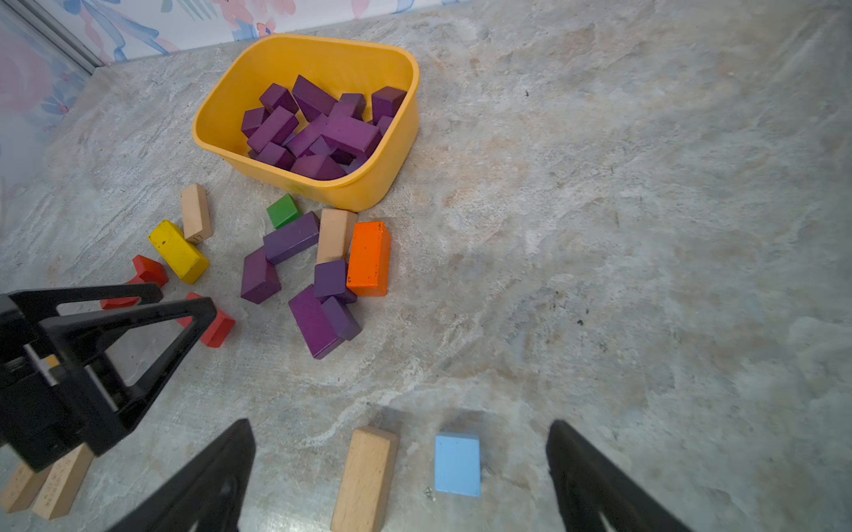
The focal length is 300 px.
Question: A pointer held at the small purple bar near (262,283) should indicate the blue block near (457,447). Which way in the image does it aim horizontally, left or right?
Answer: right

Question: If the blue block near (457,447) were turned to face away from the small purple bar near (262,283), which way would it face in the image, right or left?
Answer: right

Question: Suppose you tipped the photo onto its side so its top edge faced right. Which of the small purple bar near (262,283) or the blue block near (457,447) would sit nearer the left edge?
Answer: the blue block

